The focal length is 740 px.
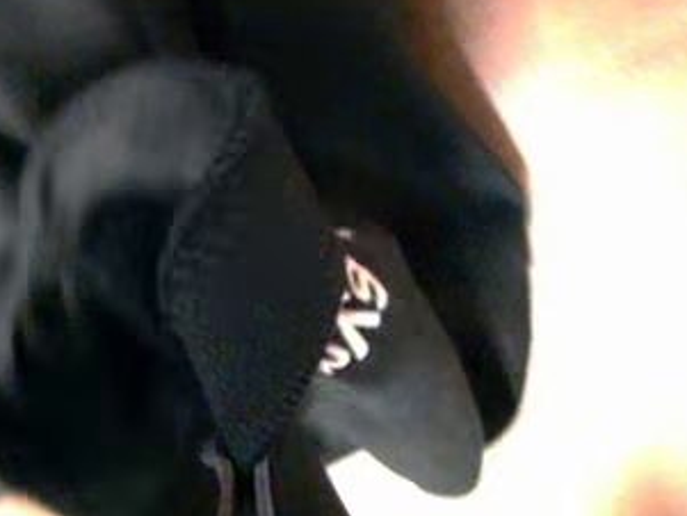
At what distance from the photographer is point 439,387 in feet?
0.67

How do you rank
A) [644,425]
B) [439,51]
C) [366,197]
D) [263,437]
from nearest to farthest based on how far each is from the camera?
1. [263,437]
2. [439,51]
3. [366,197]
4. [644,425]

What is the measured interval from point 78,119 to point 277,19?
0.206 ft

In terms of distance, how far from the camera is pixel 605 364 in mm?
220

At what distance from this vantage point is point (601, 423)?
0.756ft

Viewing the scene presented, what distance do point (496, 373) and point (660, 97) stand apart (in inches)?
3.49

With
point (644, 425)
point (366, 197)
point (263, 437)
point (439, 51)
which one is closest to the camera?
point (263, 437)

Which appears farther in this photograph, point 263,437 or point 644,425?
point 644,425

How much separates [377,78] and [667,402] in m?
0.12

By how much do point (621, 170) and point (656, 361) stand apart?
0.192 ft

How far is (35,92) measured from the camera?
0.20 metres

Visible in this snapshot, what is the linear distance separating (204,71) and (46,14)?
4.8 cm

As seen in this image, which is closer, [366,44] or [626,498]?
[366,44]

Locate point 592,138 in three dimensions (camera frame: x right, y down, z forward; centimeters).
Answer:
(6.0, -3.0, 18.8)

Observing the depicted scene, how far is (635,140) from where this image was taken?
7.39 inches

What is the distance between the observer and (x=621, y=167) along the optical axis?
191 millimetres

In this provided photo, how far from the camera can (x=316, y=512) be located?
0.237ft

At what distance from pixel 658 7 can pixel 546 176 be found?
0.152 ft

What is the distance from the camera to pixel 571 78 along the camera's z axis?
0.18 metres

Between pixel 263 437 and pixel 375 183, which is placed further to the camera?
pixel 375 183

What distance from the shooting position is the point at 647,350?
0.709 feet

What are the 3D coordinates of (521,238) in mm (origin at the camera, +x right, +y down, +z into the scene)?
(46, -6, 204)

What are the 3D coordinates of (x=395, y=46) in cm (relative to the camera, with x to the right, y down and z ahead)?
(1.3, -5.2, 18.2)
